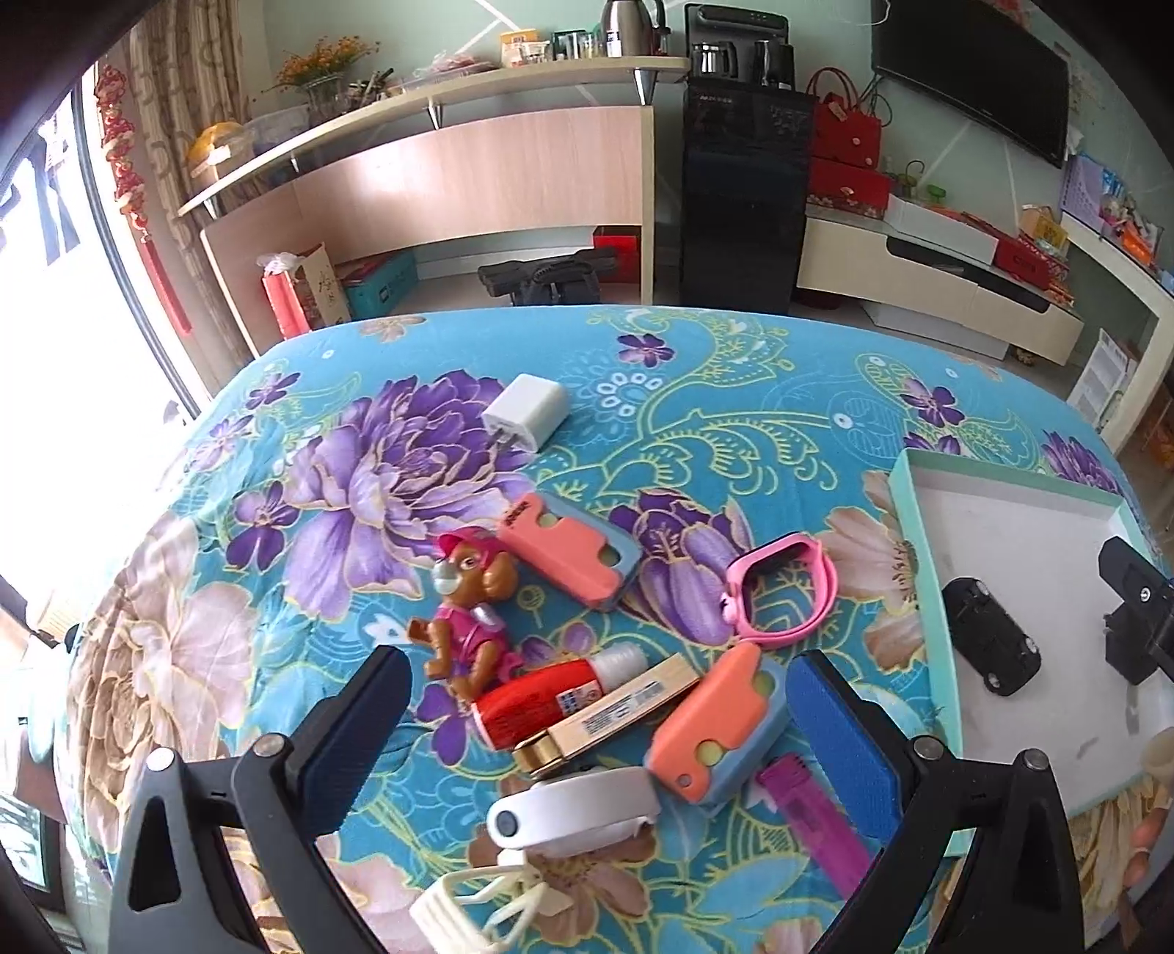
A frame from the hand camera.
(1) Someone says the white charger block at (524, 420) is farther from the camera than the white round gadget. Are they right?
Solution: yes
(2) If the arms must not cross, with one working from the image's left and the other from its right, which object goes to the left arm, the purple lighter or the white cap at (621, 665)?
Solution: the white cap
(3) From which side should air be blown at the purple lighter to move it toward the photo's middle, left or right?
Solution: right
